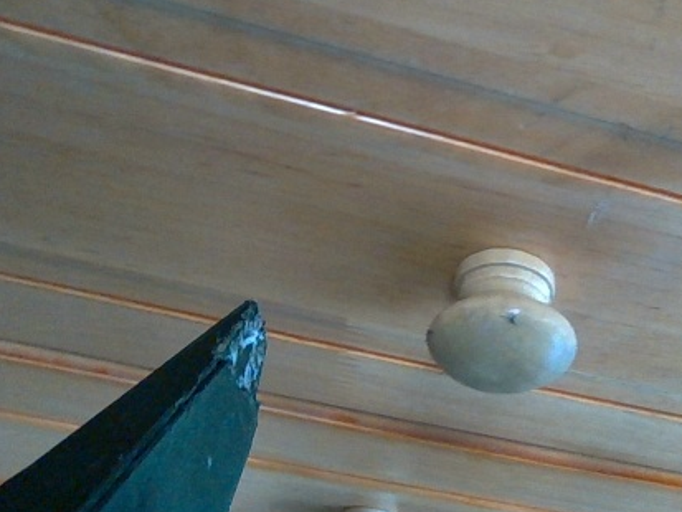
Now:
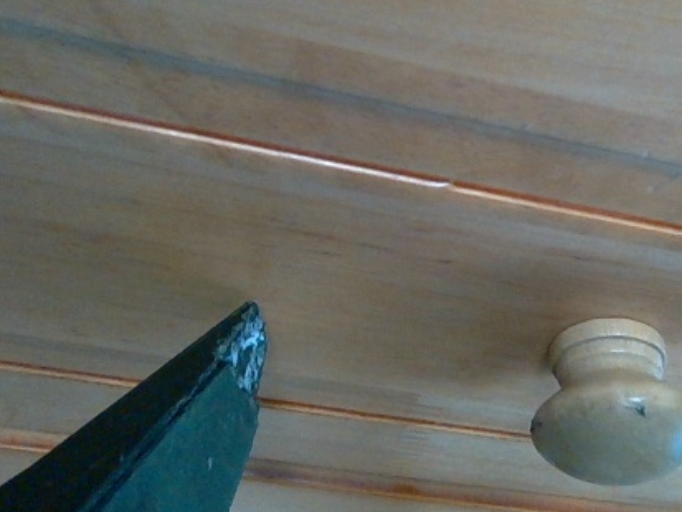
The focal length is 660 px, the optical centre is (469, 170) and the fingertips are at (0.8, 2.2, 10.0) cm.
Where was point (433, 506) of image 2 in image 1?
[372, 438]
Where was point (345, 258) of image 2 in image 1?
[271, 178]
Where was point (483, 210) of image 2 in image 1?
[382, 138]
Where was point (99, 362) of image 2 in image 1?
[68, 273]
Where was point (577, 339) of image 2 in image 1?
[474, 265]
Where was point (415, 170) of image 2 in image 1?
[324, 99]
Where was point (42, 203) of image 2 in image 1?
[16, 115]
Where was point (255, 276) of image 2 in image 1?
[196, 193]
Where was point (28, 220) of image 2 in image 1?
[6, 130]
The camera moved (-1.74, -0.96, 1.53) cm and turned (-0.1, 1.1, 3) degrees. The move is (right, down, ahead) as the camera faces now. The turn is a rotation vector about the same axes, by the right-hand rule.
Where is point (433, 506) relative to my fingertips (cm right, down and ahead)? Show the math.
In image 1: (372, 438)
Lens distortion: small
Without the rotation = (372, 438) rotated by (0.1, -1.1, -3) degrees = (373, 442)
Parallax in y = 442 − 506 = -64 px
Pixels from centre = 442 − 170 = 272 px
Depth = (focal length × move down − pixels from centre × move ahead) / parallax = (660 × (-0.96) − 272 × 1.53) / (-64) = (-633.6 − 416.16) / (-64) = -1049.76 / (-64) = 16.4 cm
Right of the camera = (x − centre x) × depth / focal length = (433 − 469) × 16.4 / 660 = -0.9 cm
Down from the camera = (y − centre y) × depth / focal length = (506 − 170) × 16.4 / 660 = 8.3 cm
From the fingertips = (right, down, depth) − fingertips = (-0.9, 8.3, 16.4) − (0.8, 2.2, 10.0) = (-1.7, 6.1, 6.4) cm
Between the fingers? no
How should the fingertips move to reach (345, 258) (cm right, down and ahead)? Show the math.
In image 1: (271, 178)
Lens distortion: small
Without the rotation = (271, 178) rotated by (0.1, -1.1, -3) degrees = (258, 188)
Parallax in x = 258 − 345 = -87 px
Pixels from centre = 258 − 469 = -211 px
Depth = (focal length × move right − pixels from centre × move ahead) / parallax = (660 × (-1.74) − (-211) × 1.53) / (-87) = (-1148.4 − (-322.83)) / (-87) = -825.57 / (-87) = 9.5 cm
Right of the camera = (x − centre x) × depth / focal length = (345 − 469) × 9.5 / 660 = -1.8 cm
Down from the camera = (y − centre y) × depth / focal length = (258 − 170) × 9.5 / 660 = 1.3 cm
From the fingertips = (right, down, depth) − fingertips = (-1.8, 1.3, 9.5) − (0.8, 2.2, 10.0) = (-2.6, -0.9, -0.5) cm
Between the fingers? maybe
